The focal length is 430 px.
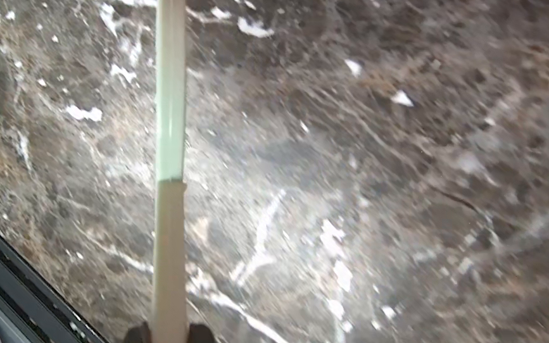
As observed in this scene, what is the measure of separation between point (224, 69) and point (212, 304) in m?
0.15

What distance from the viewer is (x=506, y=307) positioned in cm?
26.0

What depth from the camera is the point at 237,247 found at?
0.28m

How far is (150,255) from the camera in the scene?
30.1 cm

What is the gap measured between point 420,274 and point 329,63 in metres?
0.12

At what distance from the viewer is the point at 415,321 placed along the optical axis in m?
0.27

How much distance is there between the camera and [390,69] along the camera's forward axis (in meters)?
0.24

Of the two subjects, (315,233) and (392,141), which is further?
(315,233)

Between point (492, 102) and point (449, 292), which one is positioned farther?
point (449, 292)

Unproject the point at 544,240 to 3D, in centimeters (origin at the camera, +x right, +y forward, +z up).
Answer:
(12.2, 24.8, -2.7)

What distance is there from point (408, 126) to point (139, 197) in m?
0.17

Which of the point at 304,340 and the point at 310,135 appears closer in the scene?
the point at 310,135

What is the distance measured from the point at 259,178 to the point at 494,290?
12.5 cm

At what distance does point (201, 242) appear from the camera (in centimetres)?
28.9

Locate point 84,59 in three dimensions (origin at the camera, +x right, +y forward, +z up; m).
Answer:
(-0.132, 0.273, 0.073)

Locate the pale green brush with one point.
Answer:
(169, 81)

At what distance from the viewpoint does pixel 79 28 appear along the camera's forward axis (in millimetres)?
268

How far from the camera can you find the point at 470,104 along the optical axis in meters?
0.24
